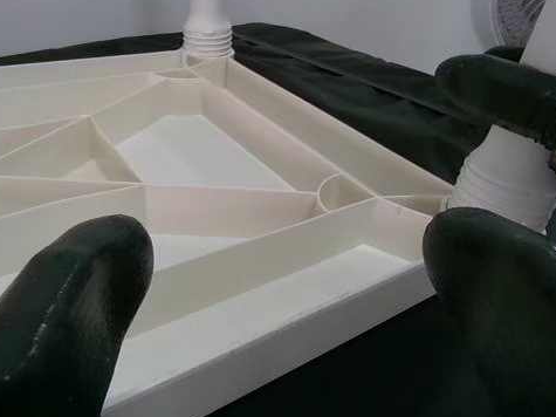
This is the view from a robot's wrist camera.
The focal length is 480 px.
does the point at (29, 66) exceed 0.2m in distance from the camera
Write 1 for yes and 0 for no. 1
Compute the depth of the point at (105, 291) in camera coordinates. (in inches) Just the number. 3.0
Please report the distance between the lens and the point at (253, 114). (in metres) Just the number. 0.340
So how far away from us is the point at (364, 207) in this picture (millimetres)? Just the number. 245
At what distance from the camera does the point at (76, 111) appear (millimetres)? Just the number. 344
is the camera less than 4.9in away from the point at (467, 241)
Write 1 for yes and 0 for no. 1
